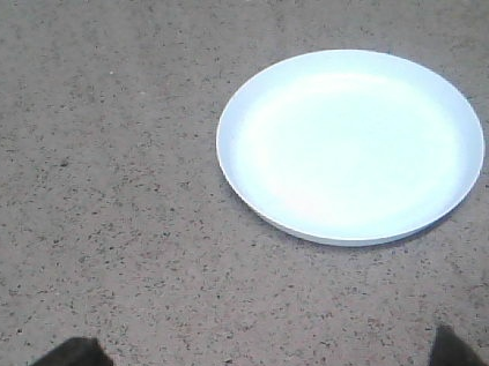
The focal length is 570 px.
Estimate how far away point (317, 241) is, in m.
0.354
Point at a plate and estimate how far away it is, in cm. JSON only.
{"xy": [350, 147], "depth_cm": 40.5}
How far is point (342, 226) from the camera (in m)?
0.364
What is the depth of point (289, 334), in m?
0.329
